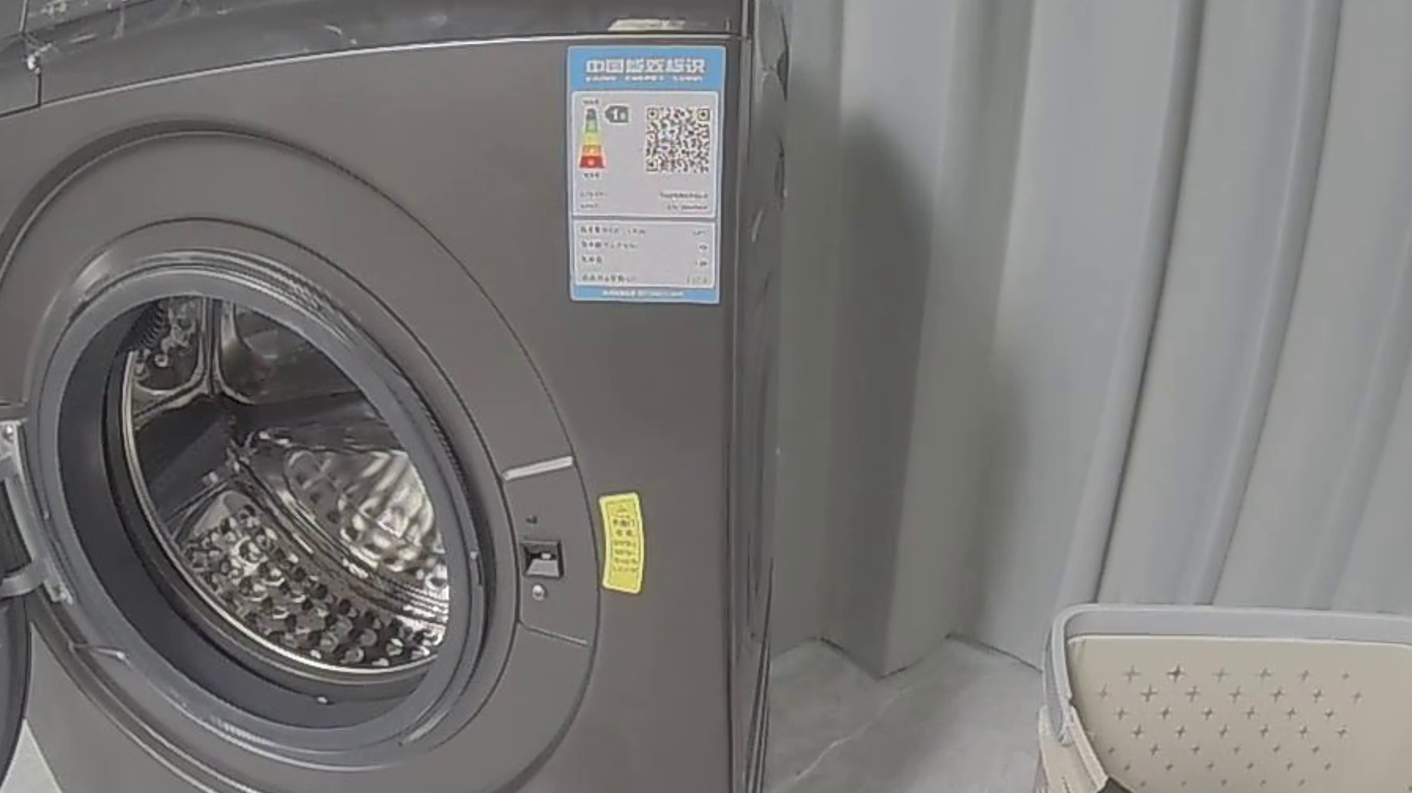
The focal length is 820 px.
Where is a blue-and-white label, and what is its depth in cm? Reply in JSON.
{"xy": [650, 170], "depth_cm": 33.6}
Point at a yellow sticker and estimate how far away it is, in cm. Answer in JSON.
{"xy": [622, 540], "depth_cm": 40.6}
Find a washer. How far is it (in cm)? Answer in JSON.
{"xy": [348, 549], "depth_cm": 71.0}
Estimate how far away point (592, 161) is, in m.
0.333
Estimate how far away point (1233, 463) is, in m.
0.982
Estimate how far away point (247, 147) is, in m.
0.331
